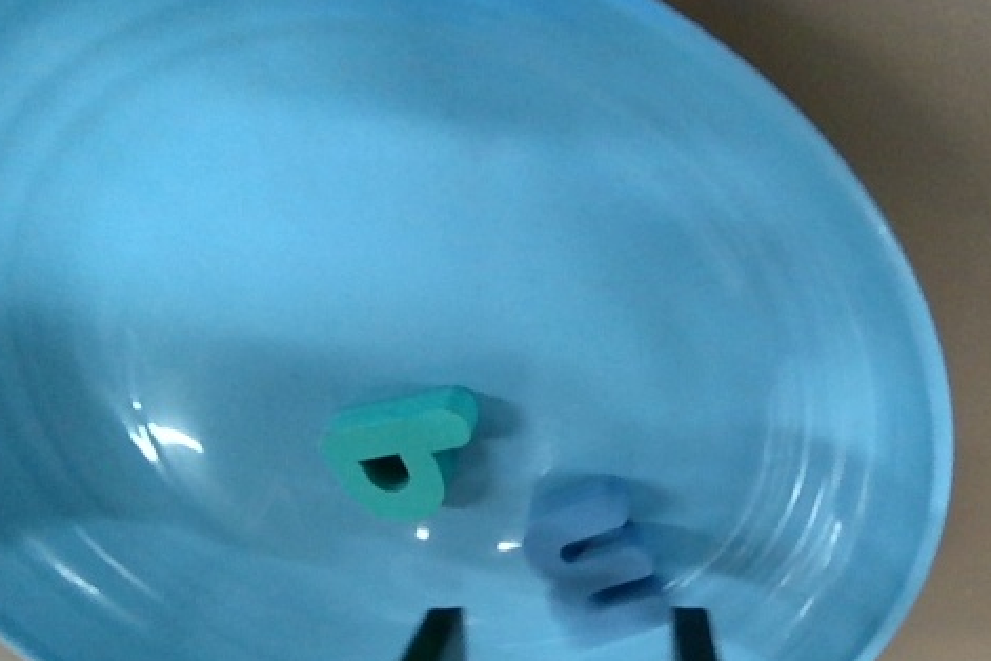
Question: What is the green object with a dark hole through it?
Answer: It is a chunky toy letter shaped like a P.

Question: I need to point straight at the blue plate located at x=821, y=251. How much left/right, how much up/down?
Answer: right 1.7 inches, up 3.1 inches

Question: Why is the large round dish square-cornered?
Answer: The dish isn't square-cornered; it has a smooth, curved rim.

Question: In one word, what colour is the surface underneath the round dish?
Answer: Brown

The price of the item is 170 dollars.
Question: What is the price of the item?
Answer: The item's price is 170 dollars.

